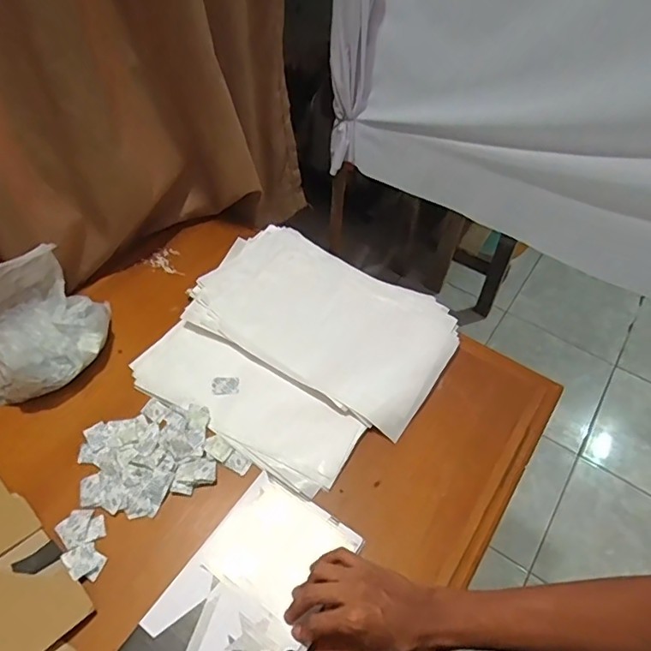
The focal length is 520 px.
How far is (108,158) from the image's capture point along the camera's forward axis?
2.646ft

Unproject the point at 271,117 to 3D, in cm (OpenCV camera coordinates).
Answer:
(-10.7, -41.5, 104.3)

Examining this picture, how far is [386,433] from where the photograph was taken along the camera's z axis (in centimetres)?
77.1

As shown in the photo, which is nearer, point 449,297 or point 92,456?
point 92,456

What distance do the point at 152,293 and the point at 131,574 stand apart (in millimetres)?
473

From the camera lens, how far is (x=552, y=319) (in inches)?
76.88

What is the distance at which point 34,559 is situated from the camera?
2.151 ft

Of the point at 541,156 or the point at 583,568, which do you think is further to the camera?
the point at 583,568

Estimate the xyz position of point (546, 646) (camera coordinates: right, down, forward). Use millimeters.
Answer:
(189, 275, 448)

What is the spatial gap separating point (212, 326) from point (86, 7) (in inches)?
18.79

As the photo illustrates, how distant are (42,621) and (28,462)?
8.74 inches

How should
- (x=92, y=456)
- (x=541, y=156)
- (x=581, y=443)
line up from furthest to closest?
(x=581, y=443)
(x=541, y=156)
(x=92, y=456)

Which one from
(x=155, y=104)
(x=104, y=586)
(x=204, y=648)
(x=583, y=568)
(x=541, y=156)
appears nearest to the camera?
(x=204, y=648)

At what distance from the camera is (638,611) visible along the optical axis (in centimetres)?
41.5

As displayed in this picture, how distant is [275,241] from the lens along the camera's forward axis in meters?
0.99

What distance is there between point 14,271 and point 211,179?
0.37 m

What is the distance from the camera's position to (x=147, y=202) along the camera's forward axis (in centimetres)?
92.0

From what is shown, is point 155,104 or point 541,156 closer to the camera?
point 155,104

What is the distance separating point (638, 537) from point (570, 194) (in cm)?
105.0

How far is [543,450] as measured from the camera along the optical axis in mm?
1605

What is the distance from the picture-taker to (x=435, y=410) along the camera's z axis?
806 mm

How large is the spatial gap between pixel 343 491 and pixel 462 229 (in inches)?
48.55

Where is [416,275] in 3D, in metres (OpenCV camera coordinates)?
(0.356, -0.196, 2.037)
